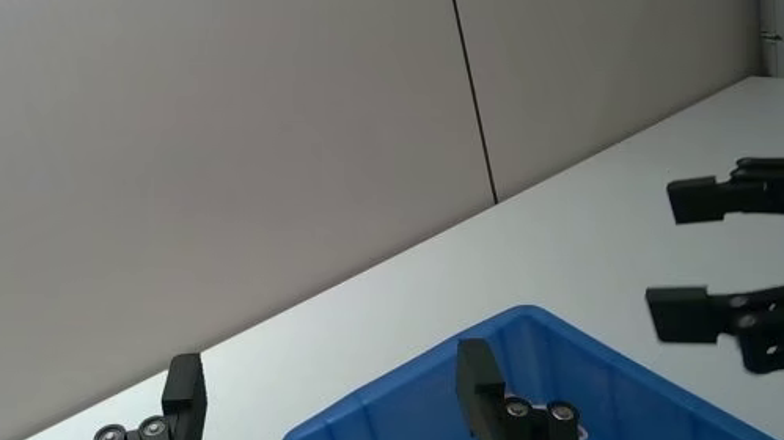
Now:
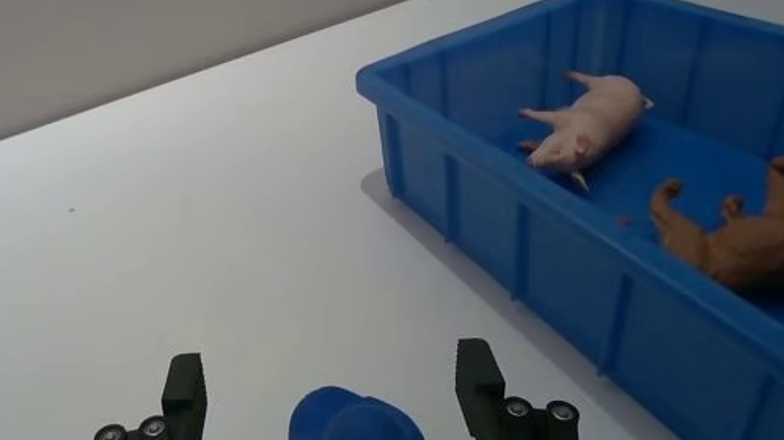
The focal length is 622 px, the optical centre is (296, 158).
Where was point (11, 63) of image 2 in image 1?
[6, 383]
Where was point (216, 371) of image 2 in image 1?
out of view
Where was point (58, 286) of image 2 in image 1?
out of view
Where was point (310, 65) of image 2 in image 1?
[283, 355]
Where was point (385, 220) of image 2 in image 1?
out of view
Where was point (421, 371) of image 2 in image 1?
out of view
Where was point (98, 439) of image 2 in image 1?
on the gripper
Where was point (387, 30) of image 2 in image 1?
[358, 306]
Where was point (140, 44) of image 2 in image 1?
[126, 345]
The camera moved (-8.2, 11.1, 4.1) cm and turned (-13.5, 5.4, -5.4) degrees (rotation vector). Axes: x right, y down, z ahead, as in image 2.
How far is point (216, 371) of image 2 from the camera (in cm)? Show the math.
In image 1: out of view, so can't triangulate
Estimated depth ≈ 26.0 cm
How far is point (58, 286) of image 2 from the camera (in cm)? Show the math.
In image 1: out of view, so can't triangulate
Estimated depth ≈ 32.1 cm
